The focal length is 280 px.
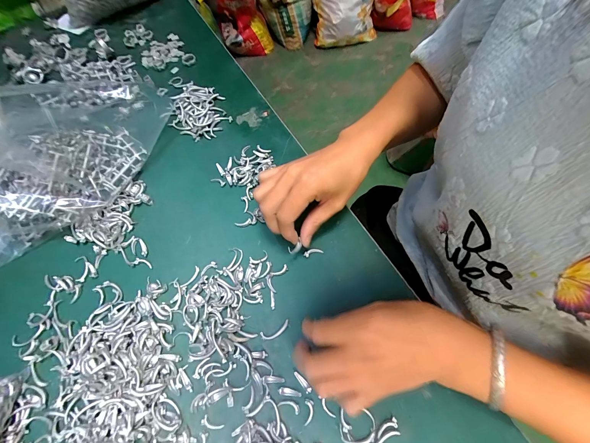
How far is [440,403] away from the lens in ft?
0.771

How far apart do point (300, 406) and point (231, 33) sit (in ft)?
5.859

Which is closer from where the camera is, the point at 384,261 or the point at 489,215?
the point at 489,215

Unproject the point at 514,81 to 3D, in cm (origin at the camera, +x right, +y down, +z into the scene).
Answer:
(14.5, -9.2, 18.1)

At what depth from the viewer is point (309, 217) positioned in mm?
275

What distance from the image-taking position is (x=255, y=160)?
349 mm

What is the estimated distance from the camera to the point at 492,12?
0.680 ft

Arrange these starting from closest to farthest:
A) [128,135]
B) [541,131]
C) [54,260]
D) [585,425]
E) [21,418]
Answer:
[541,131] < [585,425] < [21,418] < [54,260] < [128,135]

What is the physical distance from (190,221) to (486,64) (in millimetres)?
312

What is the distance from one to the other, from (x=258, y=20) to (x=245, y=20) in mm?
119

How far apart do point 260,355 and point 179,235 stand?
16.1 centimetres

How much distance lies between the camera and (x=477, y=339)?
0.206m

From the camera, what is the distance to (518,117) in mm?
176

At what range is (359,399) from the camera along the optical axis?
0.691 feet

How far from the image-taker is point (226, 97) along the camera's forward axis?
40.0 centimetres

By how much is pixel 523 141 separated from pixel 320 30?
1781 millimetres

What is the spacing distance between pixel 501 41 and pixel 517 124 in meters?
0.062

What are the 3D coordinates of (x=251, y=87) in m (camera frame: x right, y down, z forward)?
(-0.065, -0.198, 0.407)

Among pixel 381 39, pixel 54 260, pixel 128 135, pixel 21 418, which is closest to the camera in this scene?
pixel 21 418

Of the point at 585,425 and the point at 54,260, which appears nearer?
the point at 585,425

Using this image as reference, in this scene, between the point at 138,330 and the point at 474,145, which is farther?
the point at 138,330

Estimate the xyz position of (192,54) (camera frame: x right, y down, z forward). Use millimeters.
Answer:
(-161, -263, 433)

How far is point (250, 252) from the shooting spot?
11.85 inches
